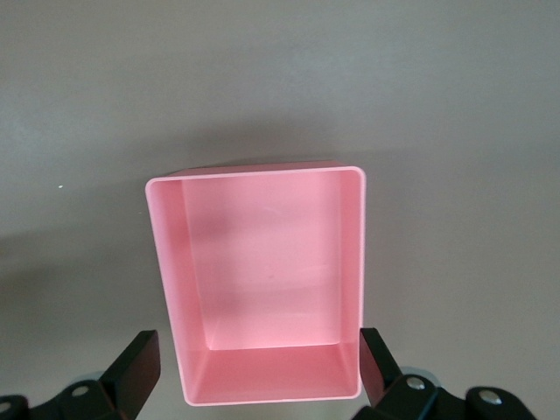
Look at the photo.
gripper advance needed to reach the pink bin seen at (263, 263): 33.8 centimeters
